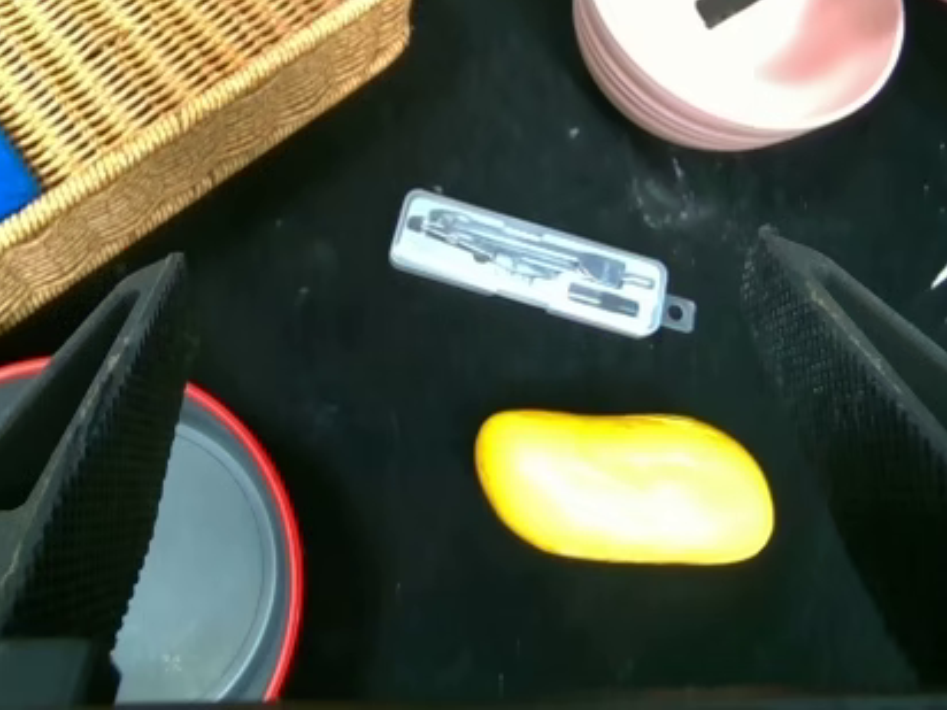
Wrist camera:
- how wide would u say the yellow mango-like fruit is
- ~5.4 cm
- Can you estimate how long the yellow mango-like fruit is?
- ~11.1 cm
